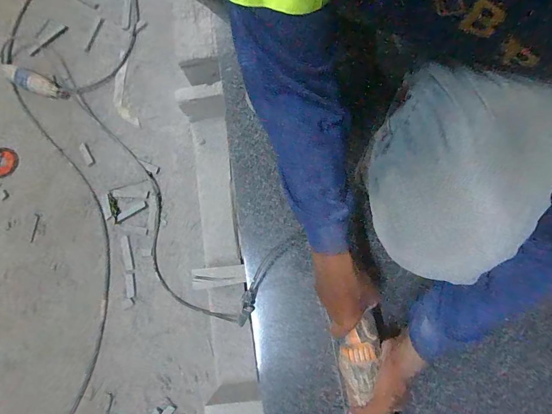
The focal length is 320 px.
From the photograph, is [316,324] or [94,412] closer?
[316,324]

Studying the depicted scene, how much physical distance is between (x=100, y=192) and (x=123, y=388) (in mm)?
464

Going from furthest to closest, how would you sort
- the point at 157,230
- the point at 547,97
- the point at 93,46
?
the point at 93,46 > the point at 157,230 > the point at 547,97

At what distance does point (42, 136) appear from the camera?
903 millimetres

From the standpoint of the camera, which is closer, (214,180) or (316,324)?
(316,324)

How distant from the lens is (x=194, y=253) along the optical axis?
77.1 cm

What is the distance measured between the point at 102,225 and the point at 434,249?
31.17 inches

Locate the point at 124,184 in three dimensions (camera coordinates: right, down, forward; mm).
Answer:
(-381, -56, 833)

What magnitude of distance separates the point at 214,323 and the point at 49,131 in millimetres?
665

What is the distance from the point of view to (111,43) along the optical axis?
0.905 meters

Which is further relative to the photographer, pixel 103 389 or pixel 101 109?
pixel 101 109

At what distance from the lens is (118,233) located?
2.615ft

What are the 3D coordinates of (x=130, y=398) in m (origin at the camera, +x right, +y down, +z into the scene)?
(-0.317, 0.421, 0.722)

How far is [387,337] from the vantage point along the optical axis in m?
0.462

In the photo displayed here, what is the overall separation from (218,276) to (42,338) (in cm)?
45.6

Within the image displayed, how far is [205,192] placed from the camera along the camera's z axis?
796 millimetres

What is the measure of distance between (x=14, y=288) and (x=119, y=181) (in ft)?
1.082

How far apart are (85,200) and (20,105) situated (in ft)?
1.141

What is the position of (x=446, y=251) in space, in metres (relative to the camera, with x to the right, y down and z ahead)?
(0.118, 0.030, 0.211)

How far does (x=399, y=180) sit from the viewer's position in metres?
0.223

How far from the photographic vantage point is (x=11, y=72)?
2.927 ft

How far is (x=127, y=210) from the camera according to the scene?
2.661 feet

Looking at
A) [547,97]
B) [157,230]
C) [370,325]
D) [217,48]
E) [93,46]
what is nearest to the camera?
[547,97]
